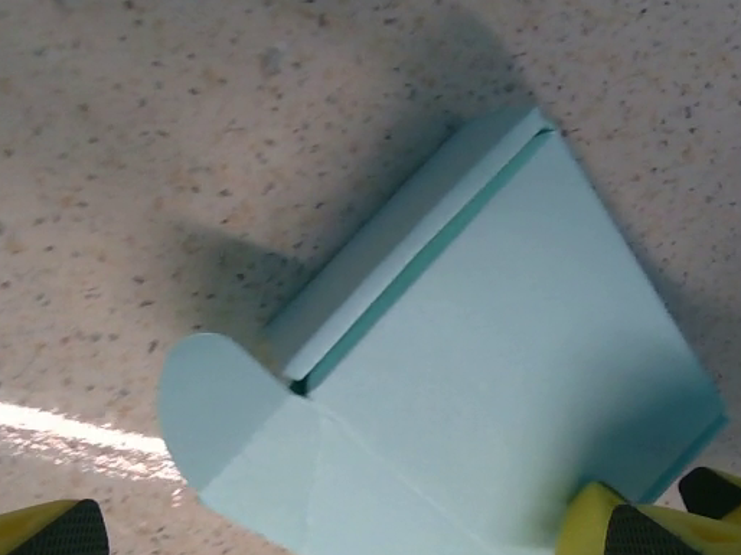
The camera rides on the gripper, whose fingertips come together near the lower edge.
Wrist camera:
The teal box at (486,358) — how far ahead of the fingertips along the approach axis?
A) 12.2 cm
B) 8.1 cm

B) 8.1 cm

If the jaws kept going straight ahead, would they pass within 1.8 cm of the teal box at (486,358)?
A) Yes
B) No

B) No

